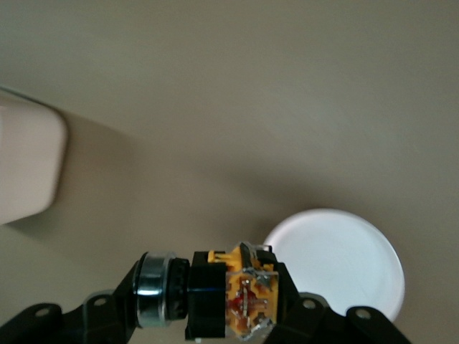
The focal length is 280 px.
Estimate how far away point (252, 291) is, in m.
0.120
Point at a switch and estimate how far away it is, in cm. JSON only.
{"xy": [221, 297], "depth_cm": 11.7}
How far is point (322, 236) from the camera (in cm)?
37.9
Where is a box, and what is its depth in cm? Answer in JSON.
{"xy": [25, 165], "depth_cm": 41.9}
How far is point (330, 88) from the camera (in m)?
0.364
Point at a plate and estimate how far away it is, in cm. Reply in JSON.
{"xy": [337, 261], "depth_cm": 37.6}
